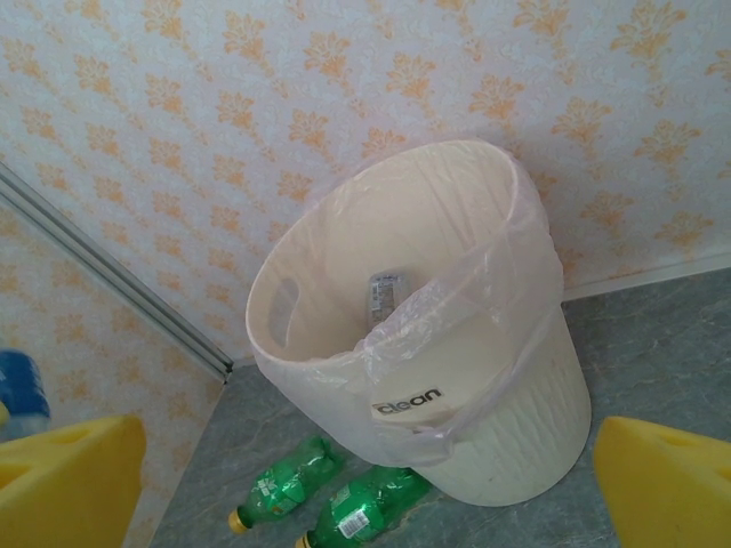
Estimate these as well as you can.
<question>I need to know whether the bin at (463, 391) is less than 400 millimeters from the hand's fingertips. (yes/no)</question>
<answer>yes</answer>
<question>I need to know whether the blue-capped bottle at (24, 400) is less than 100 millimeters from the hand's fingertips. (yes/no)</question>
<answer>no</answer>
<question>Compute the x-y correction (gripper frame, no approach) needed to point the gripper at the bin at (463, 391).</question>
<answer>right 64 millimeters and down 138 millimeters</answer>
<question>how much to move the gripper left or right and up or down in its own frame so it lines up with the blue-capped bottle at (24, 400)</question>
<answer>left 208 millimeters and down 114 millimeters</answer>
